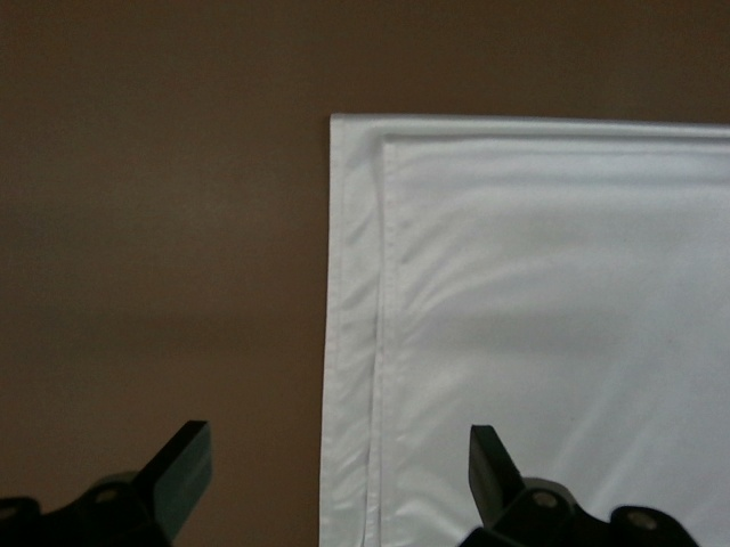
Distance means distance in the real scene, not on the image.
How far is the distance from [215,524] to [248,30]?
41.6cm

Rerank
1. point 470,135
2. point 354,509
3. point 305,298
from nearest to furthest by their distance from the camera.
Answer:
1. point 470,135
2. point 305,298
3. point 354,509

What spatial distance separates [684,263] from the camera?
354 mm

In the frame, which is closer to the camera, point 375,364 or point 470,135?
point 470,135

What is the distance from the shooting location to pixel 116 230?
0.358 m

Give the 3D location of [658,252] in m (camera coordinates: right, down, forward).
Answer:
(0.234, -0.021, 0.353)

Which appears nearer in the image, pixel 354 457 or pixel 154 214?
pixel 154 214

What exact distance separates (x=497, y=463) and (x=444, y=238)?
9.72 inches

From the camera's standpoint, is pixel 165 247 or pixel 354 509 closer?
pixel 165 247

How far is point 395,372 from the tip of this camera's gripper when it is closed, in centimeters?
20.8

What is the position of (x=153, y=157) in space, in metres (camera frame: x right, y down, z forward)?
(-0.171, -0.096, 0.349)

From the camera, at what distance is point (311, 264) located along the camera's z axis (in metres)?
0.359

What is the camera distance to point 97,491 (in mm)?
104

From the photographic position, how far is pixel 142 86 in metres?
0.342

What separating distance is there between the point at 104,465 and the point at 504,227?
39.9cm

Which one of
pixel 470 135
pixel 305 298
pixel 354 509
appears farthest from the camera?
pixel 354 509

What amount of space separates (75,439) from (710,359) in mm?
545

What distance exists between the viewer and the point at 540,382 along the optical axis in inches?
14.54

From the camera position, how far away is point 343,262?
1.174 ft

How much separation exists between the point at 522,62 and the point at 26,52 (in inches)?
15.06

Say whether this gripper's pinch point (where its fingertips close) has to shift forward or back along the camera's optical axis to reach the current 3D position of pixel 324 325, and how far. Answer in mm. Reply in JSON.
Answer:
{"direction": "forward", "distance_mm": 202}

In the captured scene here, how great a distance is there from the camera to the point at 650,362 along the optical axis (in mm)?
366

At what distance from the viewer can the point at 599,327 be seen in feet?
1.189

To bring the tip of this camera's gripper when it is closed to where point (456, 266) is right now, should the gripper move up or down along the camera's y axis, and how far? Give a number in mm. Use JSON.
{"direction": "up", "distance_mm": 72}

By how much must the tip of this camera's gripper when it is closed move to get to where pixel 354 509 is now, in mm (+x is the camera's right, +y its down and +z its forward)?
(-2, 142, 222)

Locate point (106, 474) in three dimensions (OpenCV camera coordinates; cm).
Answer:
(-23.1, 17.3, 38.6)

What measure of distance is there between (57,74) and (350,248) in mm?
266
